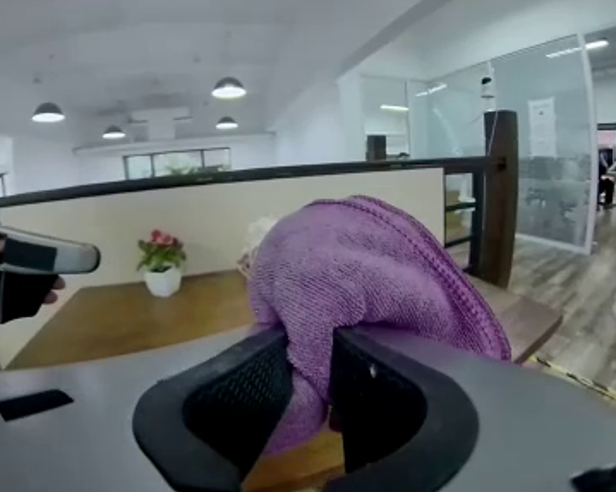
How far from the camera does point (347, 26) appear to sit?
224.3 centimetres

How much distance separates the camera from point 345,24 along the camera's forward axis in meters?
2.250

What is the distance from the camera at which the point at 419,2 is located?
130.9 centimetres

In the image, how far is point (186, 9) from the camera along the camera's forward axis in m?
2.693

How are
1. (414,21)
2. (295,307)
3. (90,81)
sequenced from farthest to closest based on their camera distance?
(90,81) > (414,21) > (295,307)

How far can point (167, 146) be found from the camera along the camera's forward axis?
468.2 centimetres

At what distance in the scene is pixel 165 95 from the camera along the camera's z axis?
443.0cm

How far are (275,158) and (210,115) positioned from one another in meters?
1.711

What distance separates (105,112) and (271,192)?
236.64 inches

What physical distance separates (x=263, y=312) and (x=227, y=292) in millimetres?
559

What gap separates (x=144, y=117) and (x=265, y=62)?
282.0 cm

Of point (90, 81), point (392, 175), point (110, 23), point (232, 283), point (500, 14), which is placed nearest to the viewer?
point (232, 283)

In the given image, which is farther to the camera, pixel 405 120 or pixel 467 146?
pixel 405 120

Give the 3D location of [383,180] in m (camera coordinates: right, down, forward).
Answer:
(0.269, -0.225, 0.874)

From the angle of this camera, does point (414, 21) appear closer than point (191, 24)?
Yes

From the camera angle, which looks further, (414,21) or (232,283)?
(414,21)

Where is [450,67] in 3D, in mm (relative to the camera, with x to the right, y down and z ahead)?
(2247, -2680, 3107)

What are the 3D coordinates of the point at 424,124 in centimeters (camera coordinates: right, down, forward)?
(203.7, -204.4, 391.1)

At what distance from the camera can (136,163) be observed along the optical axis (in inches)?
182.13

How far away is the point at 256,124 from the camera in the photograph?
16.179ft

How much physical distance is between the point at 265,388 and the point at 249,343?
1.8 centimetres

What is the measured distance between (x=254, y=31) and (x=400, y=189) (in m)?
4.454

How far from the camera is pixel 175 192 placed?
67.2cm
